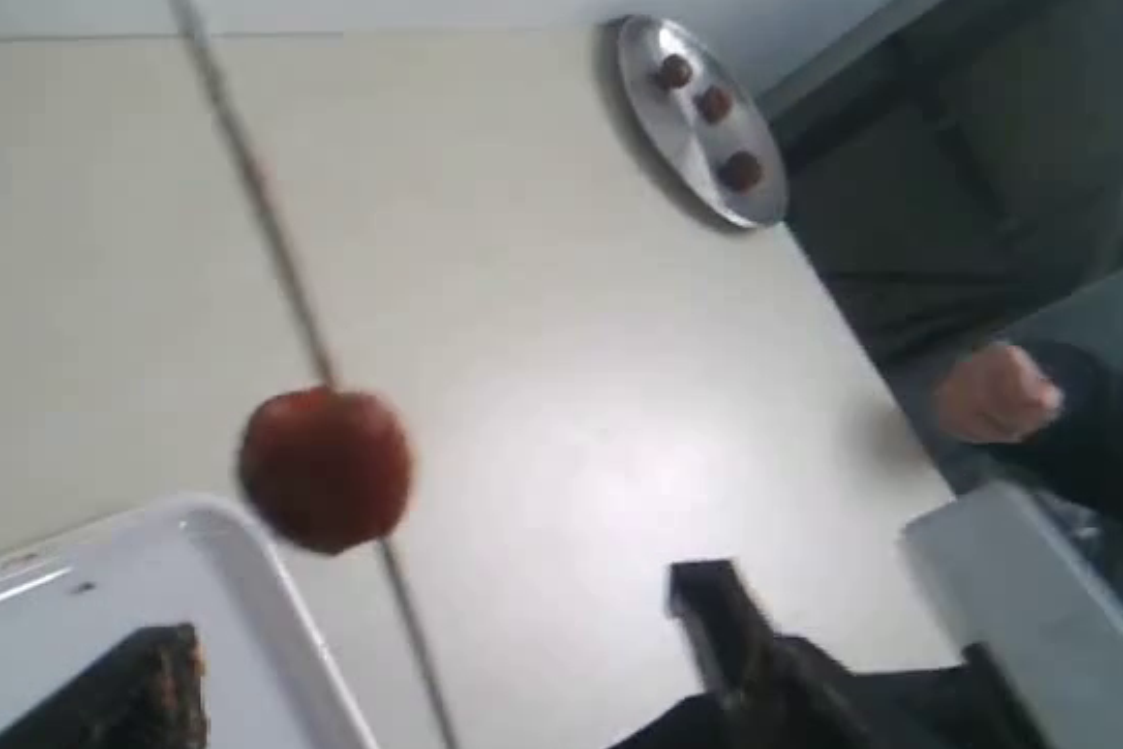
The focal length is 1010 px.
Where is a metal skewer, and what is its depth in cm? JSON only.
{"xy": [259, 189], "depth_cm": 49.2}
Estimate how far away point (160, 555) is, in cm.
38.1
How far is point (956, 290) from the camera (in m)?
2.19
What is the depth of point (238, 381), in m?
0.44
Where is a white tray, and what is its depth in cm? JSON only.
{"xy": [65, 605], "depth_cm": 35.2}
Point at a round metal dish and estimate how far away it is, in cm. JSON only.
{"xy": [693, 116], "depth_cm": 83.5}
